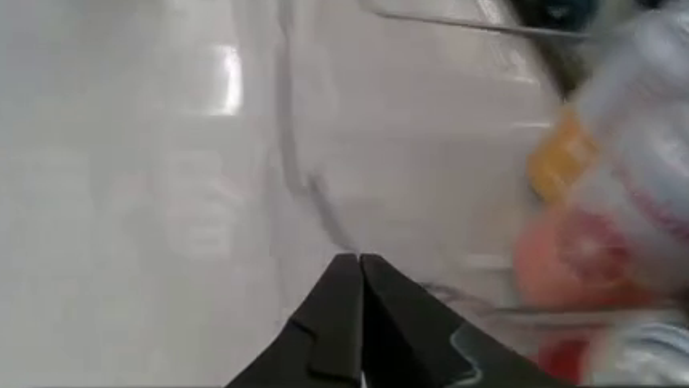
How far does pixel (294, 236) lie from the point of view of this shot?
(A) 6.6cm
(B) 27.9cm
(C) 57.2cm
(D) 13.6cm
(B) 27.9cm
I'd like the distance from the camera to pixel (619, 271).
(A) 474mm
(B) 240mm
(B) 240mm
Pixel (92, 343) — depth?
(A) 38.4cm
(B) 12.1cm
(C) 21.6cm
(C) 21.6cm
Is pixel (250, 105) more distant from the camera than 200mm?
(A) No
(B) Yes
(B) Yes
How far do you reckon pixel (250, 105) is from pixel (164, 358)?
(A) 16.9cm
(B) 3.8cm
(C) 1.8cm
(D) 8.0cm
(A) 16.9cm
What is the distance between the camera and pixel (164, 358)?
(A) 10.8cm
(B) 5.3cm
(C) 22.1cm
(C) 22.1cm
